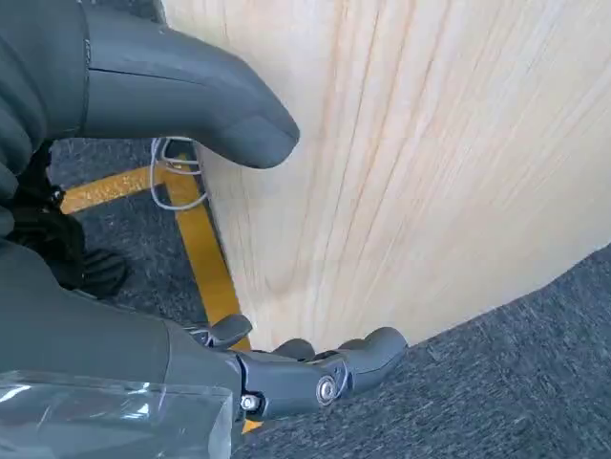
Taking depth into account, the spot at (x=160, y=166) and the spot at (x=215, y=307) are 271 mm apart.
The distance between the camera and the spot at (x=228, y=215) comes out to 175 mm.
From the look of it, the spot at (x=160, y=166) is 714 mm from the camera.
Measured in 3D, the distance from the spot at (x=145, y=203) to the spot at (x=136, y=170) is 67 mm.
